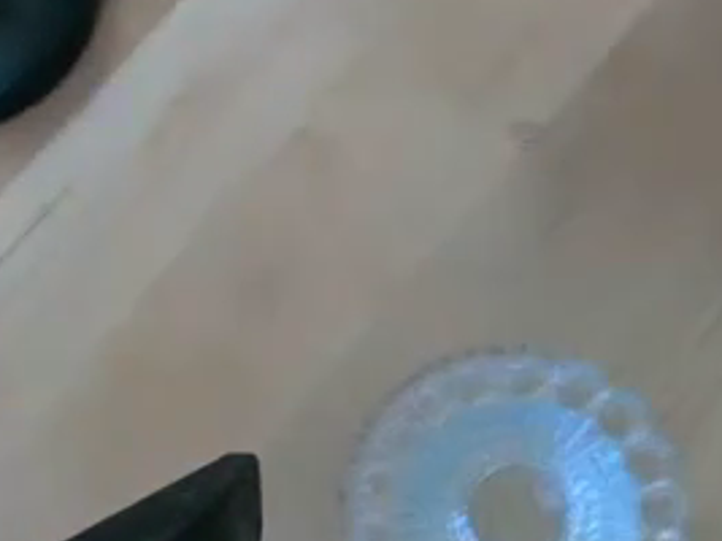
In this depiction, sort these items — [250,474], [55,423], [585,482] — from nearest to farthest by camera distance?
[250,474] → [585,482] → [55,423]

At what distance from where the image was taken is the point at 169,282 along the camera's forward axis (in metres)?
0.200

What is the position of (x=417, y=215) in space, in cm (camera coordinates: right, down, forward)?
(1.3, -1.2, 19.5)

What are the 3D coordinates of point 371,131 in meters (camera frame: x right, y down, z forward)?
(0.003, -0.031, 0.202)

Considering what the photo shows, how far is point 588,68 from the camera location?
0.198m

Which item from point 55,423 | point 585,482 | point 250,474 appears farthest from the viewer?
point 55,423

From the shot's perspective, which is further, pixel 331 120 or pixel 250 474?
pixel 331 120

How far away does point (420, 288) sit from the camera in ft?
0.626

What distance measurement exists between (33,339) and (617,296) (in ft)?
0.422

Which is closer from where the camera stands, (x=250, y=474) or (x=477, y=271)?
(x=250, y=474)

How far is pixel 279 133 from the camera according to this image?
0.205m

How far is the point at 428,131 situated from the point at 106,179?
7.4 centimetres

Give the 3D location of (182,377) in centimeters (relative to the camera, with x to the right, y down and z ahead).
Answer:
(-3.8, 2.4, 19.3)

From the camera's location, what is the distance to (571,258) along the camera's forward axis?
18.8 cm

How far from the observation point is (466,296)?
0.620ft

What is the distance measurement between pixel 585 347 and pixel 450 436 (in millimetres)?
34

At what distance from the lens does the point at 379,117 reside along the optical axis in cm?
20.3

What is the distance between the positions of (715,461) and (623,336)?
0.032 meters

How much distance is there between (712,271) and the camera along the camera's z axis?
18.2cm

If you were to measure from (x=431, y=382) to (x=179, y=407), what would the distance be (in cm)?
5.5

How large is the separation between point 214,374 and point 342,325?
30mm

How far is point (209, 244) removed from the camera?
0.200 m
